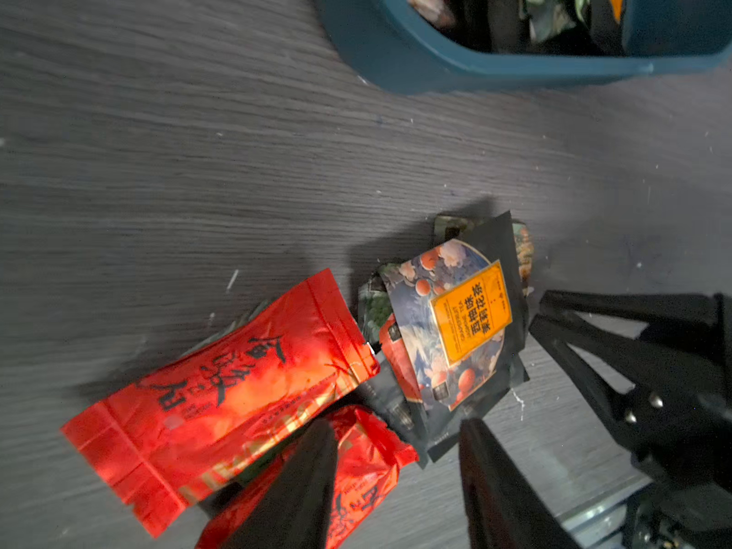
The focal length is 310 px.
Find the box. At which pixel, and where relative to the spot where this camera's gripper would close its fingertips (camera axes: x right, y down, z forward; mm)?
[420,56], offset (10, -113, 0)

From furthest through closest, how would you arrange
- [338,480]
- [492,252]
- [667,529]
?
[667,529], [492,252], [338,480]

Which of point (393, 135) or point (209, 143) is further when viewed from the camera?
point (393, 135)

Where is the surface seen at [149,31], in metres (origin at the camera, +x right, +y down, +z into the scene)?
(-0.079, -0.084, 0.117)

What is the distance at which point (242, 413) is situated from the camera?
0.13 metres

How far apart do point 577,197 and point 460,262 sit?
12.9cm

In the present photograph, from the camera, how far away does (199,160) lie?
0.422 feet

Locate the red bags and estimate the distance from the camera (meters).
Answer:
(230, 379), 0.127 meters

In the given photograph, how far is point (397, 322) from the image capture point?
14.4cm

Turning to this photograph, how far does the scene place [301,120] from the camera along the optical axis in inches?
5.49

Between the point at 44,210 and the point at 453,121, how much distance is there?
0.18 meters

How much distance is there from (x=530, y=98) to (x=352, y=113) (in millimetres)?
119

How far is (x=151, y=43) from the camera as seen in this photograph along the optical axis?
118 mm

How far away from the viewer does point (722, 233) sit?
30.2 centimetres

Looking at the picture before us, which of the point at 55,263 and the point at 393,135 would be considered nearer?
the point at 55,263

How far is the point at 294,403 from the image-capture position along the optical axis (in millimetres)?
135

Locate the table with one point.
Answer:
(135, 166)

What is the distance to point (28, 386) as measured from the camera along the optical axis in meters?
0.12

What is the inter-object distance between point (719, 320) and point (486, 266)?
0.358 ft

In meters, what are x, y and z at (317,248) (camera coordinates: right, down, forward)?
(-0.023, -0.012, 0.151)
